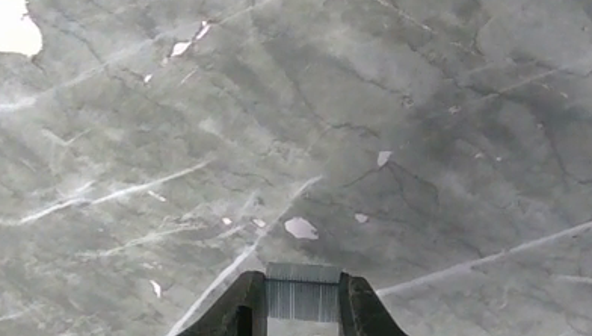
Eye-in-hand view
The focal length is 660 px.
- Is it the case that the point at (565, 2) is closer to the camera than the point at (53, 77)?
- yes
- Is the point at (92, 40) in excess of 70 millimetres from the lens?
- yes
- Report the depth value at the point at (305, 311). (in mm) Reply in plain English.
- It's about 164 millimetres away.
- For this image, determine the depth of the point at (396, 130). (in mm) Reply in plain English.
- About 144 millimetres from the camera.
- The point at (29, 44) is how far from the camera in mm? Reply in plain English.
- 145 millimetres from the camera.
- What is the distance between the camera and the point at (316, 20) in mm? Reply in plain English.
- Its depth is about 133 millimetres.
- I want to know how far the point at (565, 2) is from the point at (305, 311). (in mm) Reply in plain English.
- ~93 millimetres
